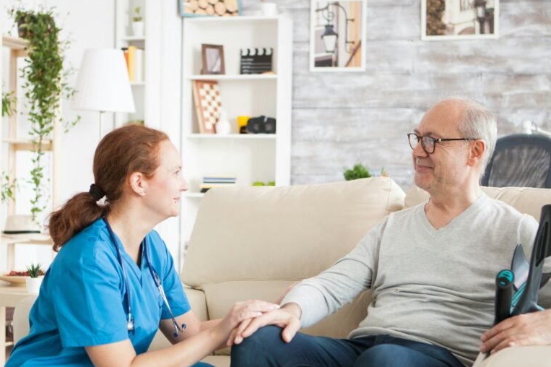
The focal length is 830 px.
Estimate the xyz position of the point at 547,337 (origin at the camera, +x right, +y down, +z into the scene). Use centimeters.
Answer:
(58, 33, 176)

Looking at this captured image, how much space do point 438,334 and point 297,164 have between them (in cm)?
382

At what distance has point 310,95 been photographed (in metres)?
5.75

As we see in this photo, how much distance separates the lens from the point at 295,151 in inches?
227

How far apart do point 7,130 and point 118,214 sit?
305 centimetres

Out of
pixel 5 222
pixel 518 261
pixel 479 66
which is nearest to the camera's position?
pixel 518 261

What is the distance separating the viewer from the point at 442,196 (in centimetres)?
215

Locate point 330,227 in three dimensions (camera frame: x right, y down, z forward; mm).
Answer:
(167, 135, 2509)

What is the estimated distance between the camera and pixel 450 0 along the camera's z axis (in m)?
5.50

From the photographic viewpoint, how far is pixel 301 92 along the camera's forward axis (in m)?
5.77

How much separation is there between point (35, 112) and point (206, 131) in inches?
50.8

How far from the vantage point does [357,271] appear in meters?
2.19

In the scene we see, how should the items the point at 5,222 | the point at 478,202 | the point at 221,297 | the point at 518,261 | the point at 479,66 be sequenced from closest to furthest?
the point at 518,261, the point at 478,202, the point at 221,297, the point at 5,222, the point at 479,66

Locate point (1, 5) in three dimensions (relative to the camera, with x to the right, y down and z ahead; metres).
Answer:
(-1.53, -0.99, 4.62)

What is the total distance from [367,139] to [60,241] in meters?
3.99

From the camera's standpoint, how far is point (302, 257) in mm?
2506

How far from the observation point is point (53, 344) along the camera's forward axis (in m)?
1.84

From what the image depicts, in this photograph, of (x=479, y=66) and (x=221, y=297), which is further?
(x=479, y=66)

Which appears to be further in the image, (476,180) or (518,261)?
(476,180)

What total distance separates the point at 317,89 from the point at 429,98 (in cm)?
77

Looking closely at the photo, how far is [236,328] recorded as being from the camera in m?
1.85

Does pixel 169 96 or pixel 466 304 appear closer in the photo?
pixel 466 304

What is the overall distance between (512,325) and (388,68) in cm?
399
